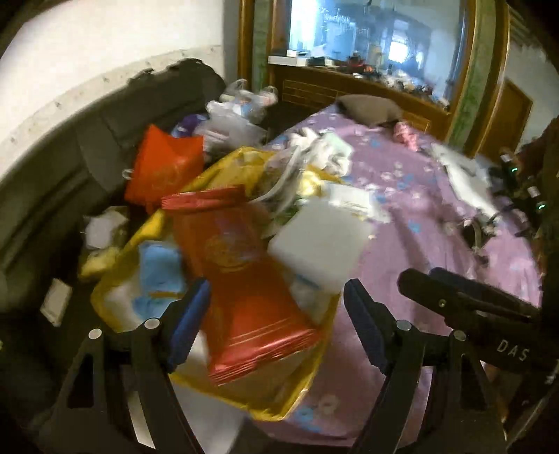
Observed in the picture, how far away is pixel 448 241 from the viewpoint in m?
0.28

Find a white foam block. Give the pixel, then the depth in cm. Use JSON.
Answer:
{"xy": [314, 240], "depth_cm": 16.8}

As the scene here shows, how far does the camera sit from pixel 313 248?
0.16 m

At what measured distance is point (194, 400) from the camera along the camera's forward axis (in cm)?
13.2

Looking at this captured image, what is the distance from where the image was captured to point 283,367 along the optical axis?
13.8cm

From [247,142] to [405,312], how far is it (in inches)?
36.34

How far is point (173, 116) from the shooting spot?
90.5 centimetres

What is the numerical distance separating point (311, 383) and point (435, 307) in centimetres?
12.5

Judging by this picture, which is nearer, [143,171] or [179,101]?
[143,171]

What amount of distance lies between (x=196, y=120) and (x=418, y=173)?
3.267ft

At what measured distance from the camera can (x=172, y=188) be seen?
63.1 centimetres

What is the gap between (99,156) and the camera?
2.027 ft

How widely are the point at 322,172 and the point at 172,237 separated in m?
0.21

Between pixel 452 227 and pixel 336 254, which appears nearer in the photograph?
pixel 336 254

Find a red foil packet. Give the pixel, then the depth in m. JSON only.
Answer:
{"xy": [244, 279], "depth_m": 0.140}

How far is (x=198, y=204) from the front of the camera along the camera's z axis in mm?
187

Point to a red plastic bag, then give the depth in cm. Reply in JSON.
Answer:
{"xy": [164, 167], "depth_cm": 61.9}

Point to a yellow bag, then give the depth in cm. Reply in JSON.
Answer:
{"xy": [297, 398], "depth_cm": 10.9}

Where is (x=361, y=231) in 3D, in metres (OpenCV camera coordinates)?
(0.073, 0.003, 0.178)

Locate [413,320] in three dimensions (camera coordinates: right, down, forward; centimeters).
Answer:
(15.7, 10.6, 19.5)

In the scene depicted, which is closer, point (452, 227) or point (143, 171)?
point (452, 227)

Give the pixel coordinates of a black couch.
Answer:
(87, 139)
